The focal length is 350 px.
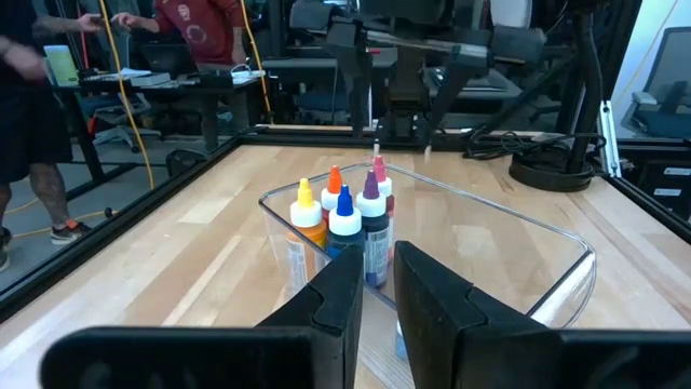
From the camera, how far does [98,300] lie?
339mm

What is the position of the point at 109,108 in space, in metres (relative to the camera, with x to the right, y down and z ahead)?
(-2.182, -0.816, 3.160)

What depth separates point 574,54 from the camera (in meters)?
0.517

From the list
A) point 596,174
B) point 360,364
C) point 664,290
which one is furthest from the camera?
point 596,174

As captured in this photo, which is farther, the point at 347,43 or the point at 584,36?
the point at 584,36

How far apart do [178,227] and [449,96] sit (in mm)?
381

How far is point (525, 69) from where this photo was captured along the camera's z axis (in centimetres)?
23.8

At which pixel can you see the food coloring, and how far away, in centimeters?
[346, 220], 28.7 centimeters

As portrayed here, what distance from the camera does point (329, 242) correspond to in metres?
0.301

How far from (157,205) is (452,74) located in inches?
17.94

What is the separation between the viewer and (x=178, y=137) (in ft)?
10.472

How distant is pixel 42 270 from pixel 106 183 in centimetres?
269.0

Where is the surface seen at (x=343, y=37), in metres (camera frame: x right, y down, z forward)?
(-0.003, -0.120, 0.260)

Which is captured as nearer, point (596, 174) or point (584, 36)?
point (584, 36)

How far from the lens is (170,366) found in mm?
35

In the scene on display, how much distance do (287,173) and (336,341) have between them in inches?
23.53

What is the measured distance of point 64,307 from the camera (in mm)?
330

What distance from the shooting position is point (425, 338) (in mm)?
75
